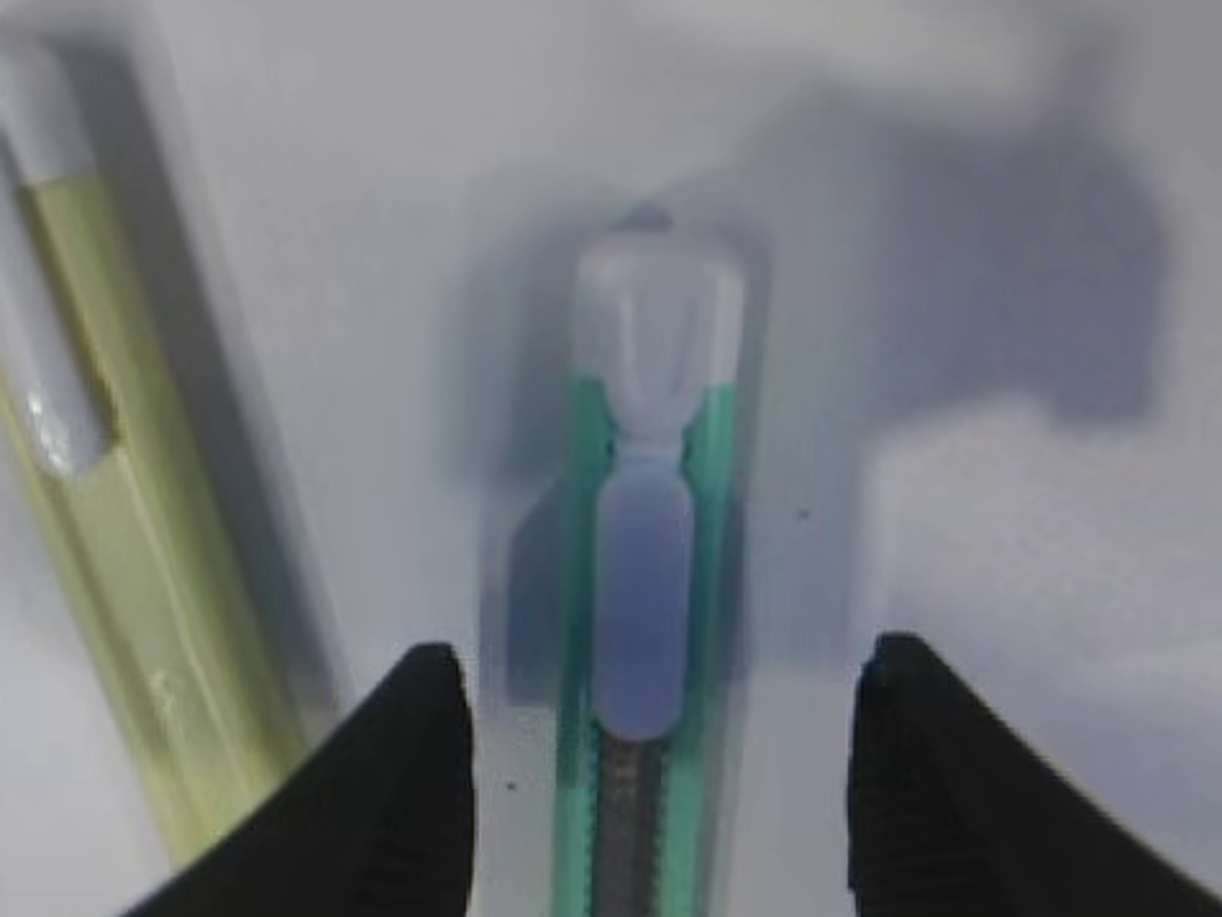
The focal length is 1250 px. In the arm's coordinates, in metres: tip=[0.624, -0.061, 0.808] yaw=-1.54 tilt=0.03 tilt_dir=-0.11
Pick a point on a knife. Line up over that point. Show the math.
Knife: pixel (657, 692)
Spot straight below the gripper: (654, 677)
Error right in the image ≈ 0.000 m
Error up in the image ≈ -0.001 m
Image right, in the arm's axes = (cos(yaw), sin(yaw)) = (cos(-1.54), sin(-1.54)) = (0.031, -1.000)
Image up, in the arm's axes = (-sin(yaw), cos(yaw)) = (1.000, 0.031)
Move = error right × image right + error up × image up = 0.000 × (0.031, -1.000) + (-0.001) × (1.000, 0.031) = (-0.001, 0.000) m
New position = tip + move = (0.624, -0.061) + (-0.001, 0.000) = (0.623, -0.061) m
Distance to move = √((-0.001)² + 0.000²) = 0.001 m
Lined up already (within 0.02 m)? 0.001 < 0.02, so yes
